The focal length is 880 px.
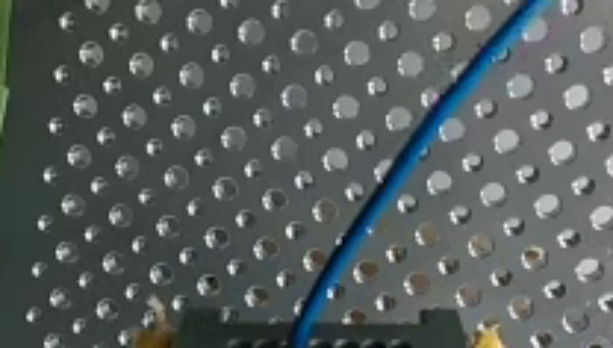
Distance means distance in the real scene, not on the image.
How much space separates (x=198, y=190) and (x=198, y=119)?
0.027 metres

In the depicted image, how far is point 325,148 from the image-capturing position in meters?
0.335

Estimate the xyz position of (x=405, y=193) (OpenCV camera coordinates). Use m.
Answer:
(0.037, 0.007, 0.333)

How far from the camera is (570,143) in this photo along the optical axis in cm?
32.1

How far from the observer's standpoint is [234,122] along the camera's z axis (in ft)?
1.111

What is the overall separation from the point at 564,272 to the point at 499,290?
0.024 meters

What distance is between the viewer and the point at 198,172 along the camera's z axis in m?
0.344

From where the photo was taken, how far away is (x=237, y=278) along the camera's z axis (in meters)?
0.348

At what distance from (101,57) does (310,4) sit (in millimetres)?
83

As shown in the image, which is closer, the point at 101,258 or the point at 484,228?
the point at 484,228

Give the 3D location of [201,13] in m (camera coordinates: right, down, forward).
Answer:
(-0.039, -0.060, 0.337)

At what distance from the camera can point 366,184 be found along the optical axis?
33.4cm

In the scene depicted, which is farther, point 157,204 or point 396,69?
point 157,204

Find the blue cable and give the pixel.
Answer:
(431, 131)

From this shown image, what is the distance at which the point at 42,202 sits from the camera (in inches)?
14.03

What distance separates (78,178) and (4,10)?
6.9 centimetres

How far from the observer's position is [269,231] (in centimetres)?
34.3

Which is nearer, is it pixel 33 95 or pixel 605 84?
pixel 605 84
